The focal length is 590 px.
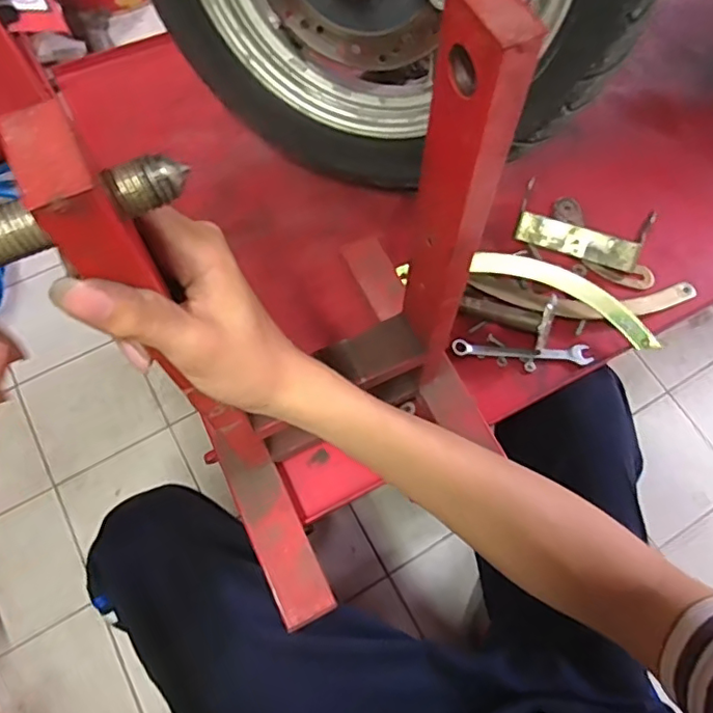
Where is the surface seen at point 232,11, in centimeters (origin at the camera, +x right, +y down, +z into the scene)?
(-11.2, -31.5, 54.3)

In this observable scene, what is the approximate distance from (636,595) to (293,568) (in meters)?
0.25

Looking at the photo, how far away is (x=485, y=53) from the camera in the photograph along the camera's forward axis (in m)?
0.21

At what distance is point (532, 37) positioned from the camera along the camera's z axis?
0.666 feet

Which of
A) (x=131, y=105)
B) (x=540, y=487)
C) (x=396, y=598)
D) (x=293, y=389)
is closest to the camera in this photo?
(x=293, y=389)

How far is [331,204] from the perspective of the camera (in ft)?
2.09

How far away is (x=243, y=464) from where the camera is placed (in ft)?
1.60

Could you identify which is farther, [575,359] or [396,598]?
[396,598]

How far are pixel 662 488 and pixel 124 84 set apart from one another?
41.02 inches

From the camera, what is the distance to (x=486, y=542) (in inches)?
13.21

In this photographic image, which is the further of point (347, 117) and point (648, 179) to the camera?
point (648, 179)

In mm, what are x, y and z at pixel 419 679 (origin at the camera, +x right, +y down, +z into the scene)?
(57, 289, 534)

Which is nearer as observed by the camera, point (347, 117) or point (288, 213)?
point (347, 117)

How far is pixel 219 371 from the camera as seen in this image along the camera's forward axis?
0.26 metres

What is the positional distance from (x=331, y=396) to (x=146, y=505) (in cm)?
33.1

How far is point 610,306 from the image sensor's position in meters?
0.55

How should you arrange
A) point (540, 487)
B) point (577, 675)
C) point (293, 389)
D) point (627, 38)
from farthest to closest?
1. point (577, 675)
2. point (627, 38)
3. point (540, 487)
4. point (293, 389)

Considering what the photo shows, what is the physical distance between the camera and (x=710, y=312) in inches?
45.27

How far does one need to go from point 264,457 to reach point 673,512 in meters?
0.84

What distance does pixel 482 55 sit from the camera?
214 mm

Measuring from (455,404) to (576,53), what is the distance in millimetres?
303

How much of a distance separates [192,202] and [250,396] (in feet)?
1.56

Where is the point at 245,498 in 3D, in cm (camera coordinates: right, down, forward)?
(-8.8, 11.4, 48.4)
